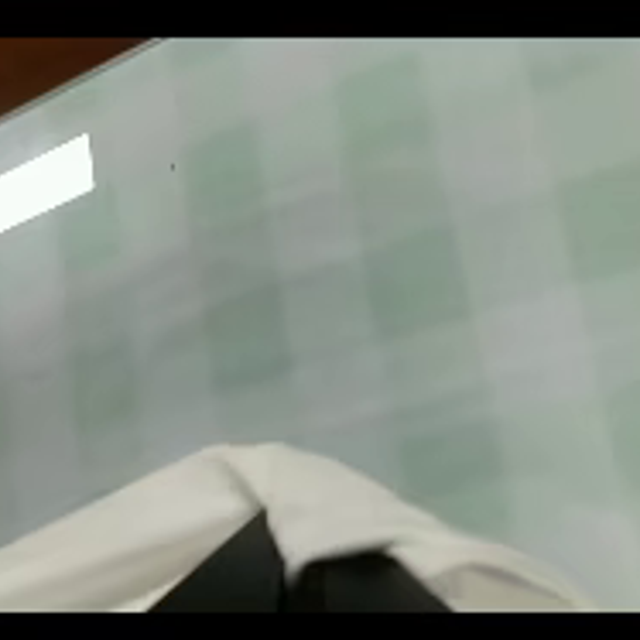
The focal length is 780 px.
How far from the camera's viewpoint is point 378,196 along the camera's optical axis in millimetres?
332

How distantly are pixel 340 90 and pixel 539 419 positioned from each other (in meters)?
0.165

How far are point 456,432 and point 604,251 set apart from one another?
8.5 cm

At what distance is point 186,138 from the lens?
37.6 centimetres

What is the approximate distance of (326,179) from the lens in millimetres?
343

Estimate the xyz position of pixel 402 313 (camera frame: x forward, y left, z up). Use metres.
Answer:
(0.319, -0.033, 0.003)

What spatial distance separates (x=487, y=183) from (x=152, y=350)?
0.165 metres

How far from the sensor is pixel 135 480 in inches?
13.84

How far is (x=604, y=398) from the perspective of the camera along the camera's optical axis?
0.930 feet

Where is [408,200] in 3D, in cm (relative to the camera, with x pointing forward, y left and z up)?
(32.6, -3.6, 4.9)

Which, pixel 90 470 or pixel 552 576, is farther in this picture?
pixel 90 470

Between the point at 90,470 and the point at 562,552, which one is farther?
the point at 90,470

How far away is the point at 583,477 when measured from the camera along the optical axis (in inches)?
10.95

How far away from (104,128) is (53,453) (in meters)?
0.164

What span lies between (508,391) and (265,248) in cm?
12.3

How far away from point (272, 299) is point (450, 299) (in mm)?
78

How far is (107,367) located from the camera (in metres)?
0.370

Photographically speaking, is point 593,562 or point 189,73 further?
point 189,73

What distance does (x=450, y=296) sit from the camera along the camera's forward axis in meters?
0.312

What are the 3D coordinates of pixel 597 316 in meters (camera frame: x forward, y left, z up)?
(0.290, -0.101, 0.001)

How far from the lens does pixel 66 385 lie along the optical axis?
14.85 inches
